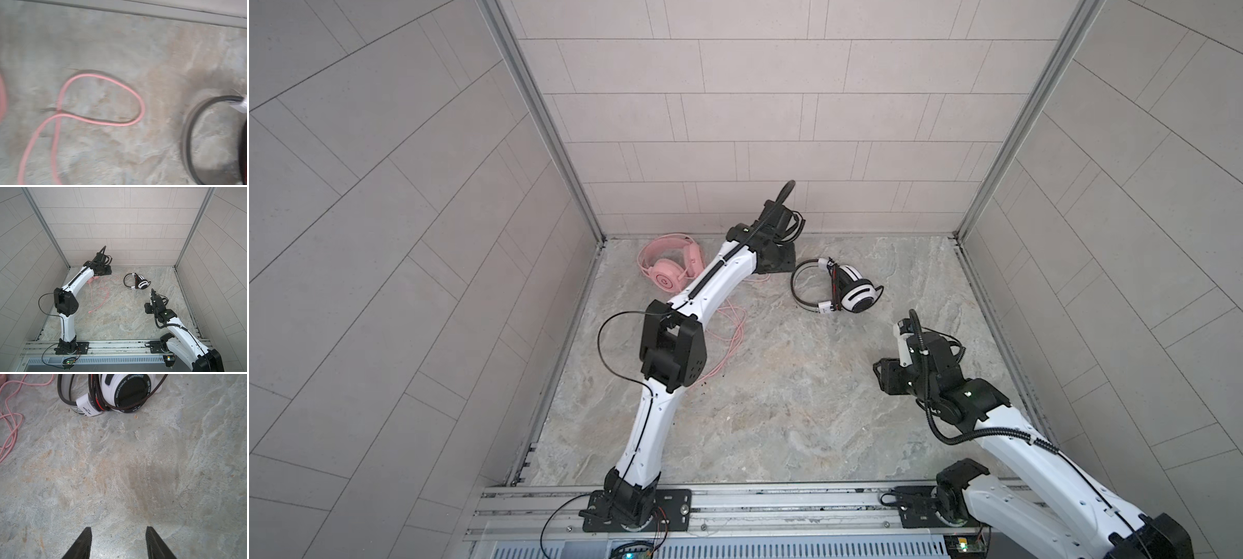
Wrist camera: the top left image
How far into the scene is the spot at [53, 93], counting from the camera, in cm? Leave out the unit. 28.3
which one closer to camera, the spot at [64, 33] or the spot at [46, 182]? spot at [46, 182]
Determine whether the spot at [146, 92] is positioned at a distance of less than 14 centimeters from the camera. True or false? false
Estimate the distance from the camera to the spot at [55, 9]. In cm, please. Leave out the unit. 31.6
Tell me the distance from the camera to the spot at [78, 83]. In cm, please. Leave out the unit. 29.3
